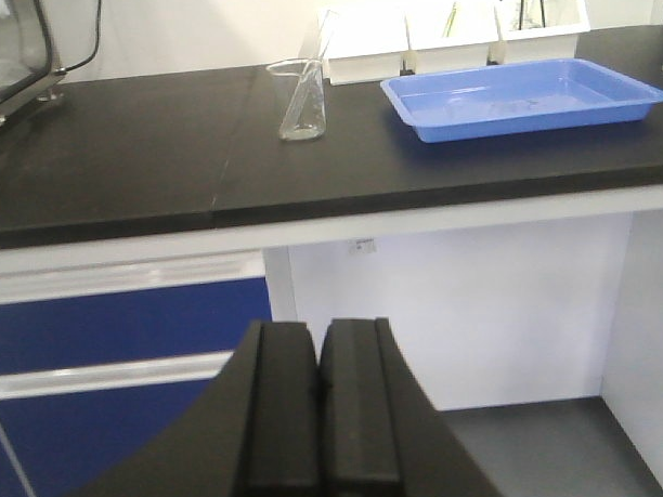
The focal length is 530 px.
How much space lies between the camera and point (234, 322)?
664 mm

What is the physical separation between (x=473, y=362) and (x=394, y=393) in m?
1.15

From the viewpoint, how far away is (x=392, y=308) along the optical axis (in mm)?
1100

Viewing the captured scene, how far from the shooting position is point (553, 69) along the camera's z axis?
0.84 m

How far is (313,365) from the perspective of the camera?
0.353 feet

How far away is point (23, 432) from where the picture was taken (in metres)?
0.73

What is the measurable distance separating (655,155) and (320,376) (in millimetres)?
605

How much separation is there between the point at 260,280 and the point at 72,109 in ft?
1.98

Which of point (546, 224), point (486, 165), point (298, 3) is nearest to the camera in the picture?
point (486, 165)

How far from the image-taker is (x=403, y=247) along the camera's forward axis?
40.57 inches

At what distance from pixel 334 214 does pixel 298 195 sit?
0.146 feet

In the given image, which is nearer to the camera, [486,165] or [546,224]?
[486,165]

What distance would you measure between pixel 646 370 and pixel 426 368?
41.5cm

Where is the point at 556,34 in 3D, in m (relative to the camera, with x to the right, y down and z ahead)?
(0.385, -0.369, 0.917)

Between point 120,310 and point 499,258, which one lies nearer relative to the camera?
point 120,310

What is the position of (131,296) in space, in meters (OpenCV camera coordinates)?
(-0.239, 0.057, 0.636)

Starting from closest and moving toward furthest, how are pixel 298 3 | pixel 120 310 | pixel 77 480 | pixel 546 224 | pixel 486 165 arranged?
pixel 486 165 → pixel 120 310 → pixel 77 480 → pixel 546 224 → pixel 298 3

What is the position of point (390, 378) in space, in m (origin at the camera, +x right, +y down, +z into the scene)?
(0.011, 0.024, 0.099)

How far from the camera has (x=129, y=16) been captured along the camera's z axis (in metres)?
1.14

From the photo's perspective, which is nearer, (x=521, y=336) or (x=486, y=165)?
(x=486, y=165)

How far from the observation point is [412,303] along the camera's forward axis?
109.9 cm

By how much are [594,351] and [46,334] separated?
106.5cm

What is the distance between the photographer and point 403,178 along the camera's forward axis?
0.59 m
